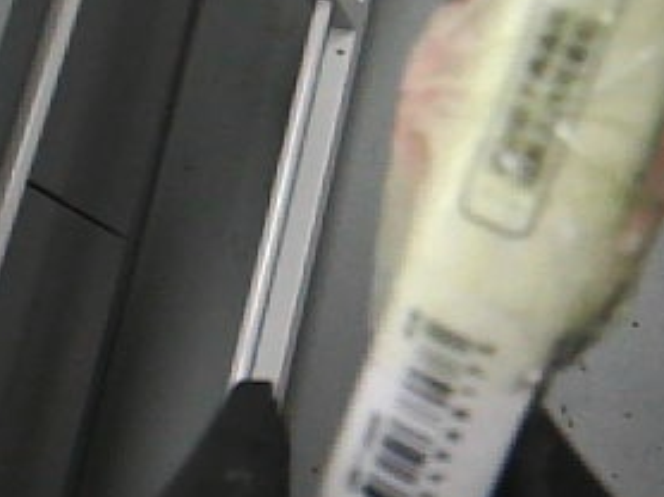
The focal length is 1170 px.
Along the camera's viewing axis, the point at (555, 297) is 9 cm out.
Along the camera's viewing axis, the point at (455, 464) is 9 cm out.
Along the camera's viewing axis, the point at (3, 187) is 37 cm out.
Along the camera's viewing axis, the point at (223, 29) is 112 cm out.
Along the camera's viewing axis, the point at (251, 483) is 9 cm out.
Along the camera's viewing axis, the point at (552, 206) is 9 cm out.
